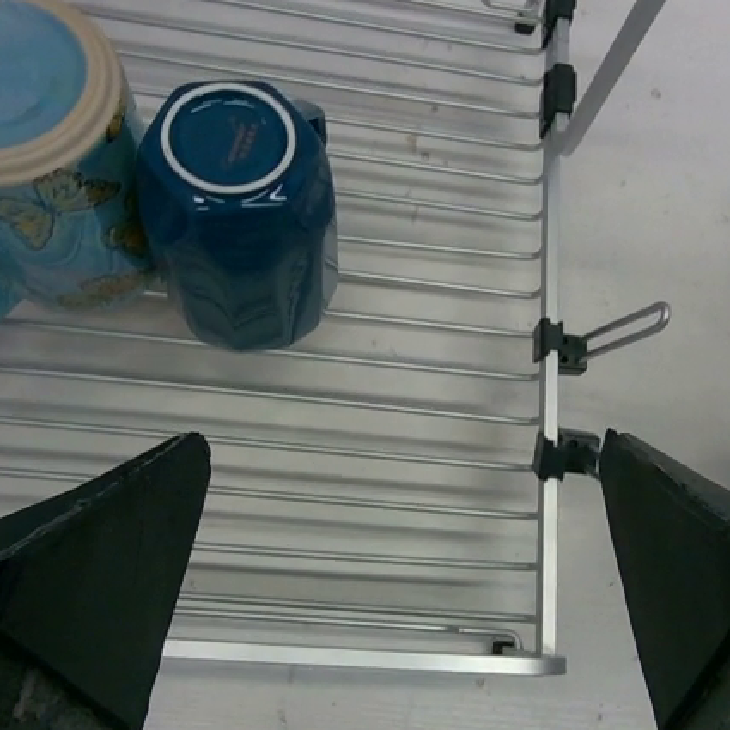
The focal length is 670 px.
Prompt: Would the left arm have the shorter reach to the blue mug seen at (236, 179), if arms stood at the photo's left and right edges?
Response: yes

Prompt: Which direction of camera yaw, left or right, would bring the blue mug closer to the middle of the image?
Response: left

